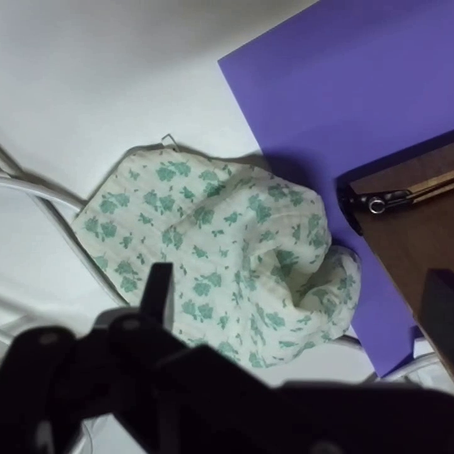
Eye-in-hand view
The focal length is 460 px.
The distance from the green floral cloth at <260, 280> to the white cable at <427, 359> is 22.2 cm.
